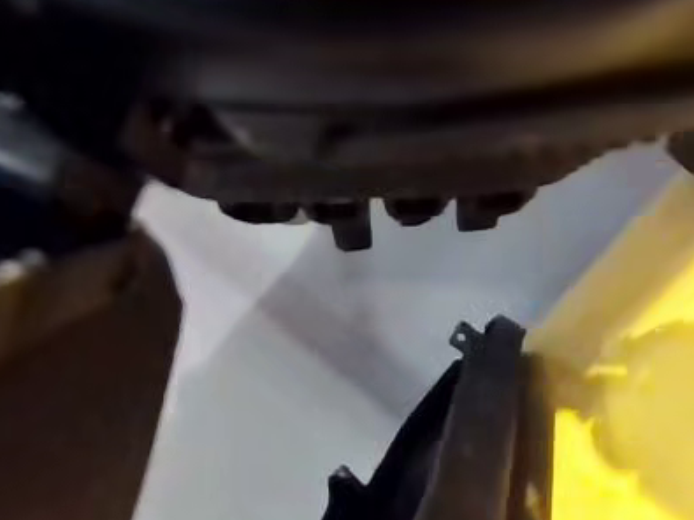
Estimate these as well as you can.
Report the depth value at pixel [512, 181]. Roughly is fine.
74 mm
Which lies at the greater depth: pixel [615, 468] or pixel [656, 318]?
Pixel [656, 318]
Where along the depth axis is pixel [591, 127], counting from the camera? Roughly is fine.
65 mm
